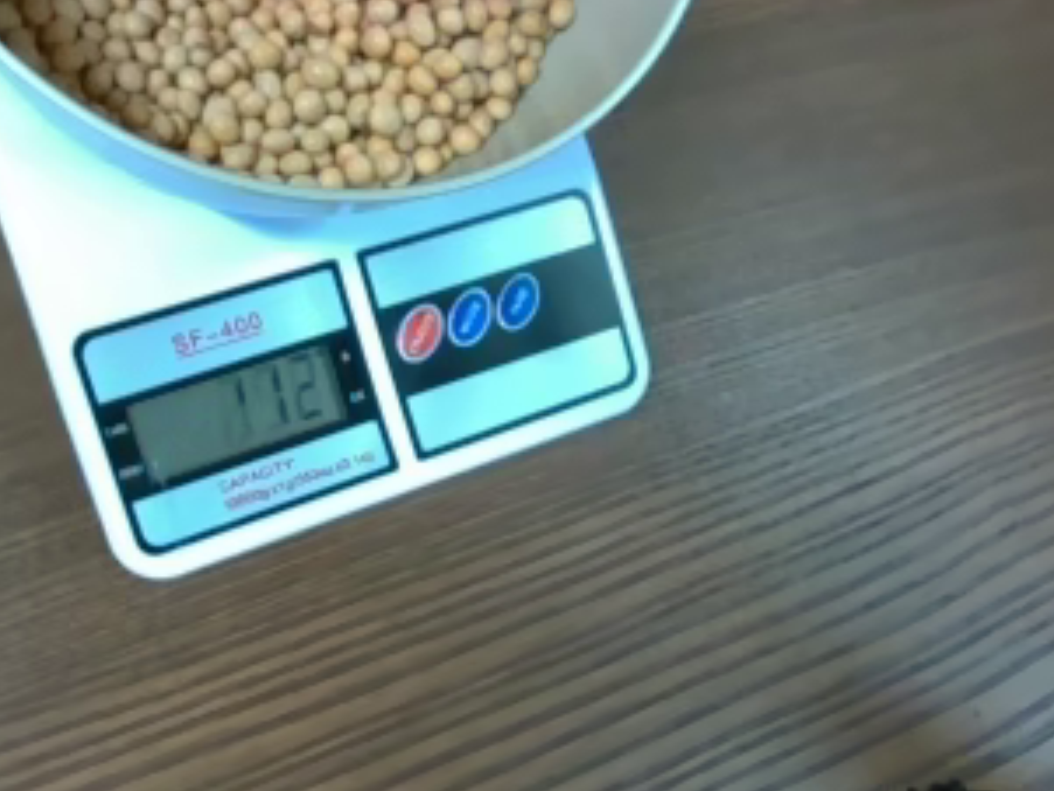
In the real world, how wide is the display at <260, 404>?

roughly 2.1 centimetres

